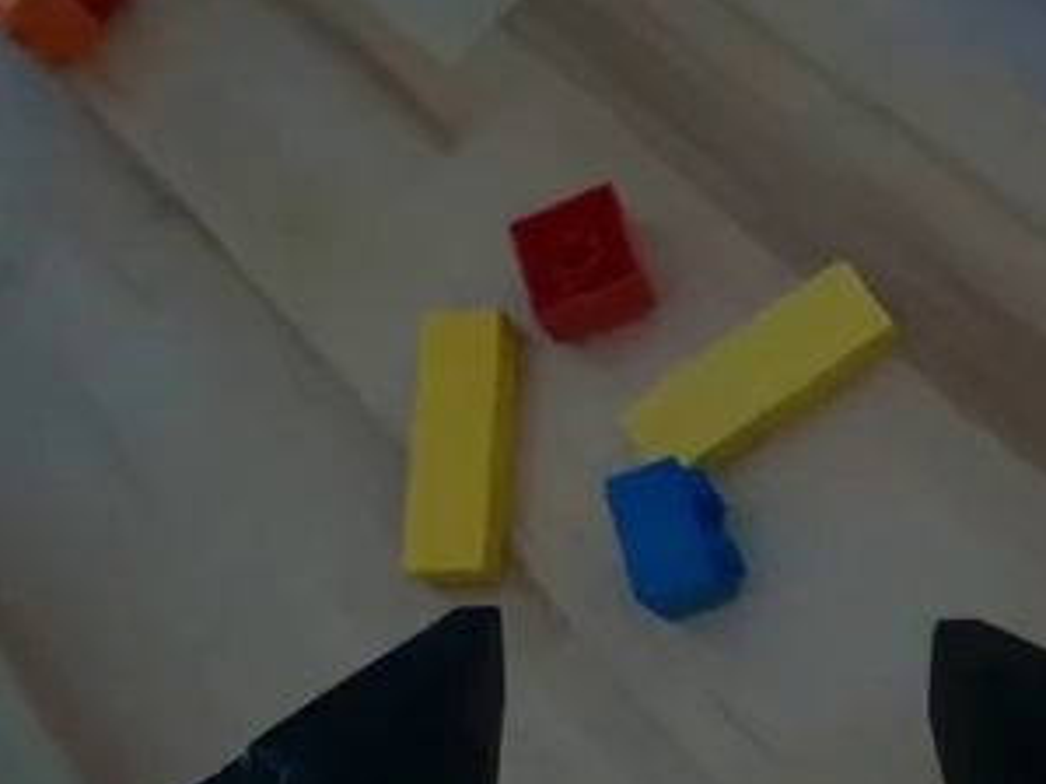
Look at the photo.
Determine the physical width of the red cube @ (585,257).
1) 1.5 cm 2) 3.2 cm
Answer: 2)
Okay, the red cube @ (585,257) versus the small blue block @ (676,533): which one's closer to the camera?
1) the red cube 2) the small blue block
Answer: 2)
